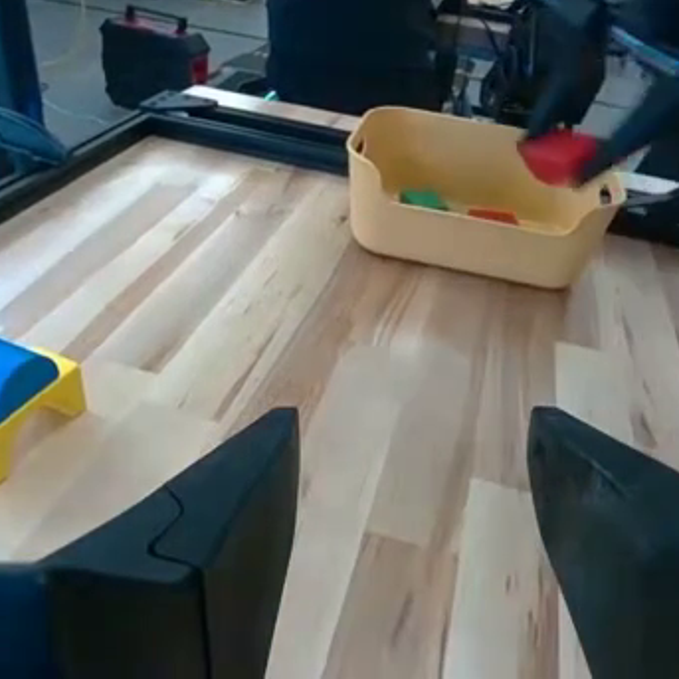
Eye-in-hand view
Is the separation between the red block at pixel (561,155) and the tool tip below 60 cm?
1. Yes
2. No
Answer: 1. Yes
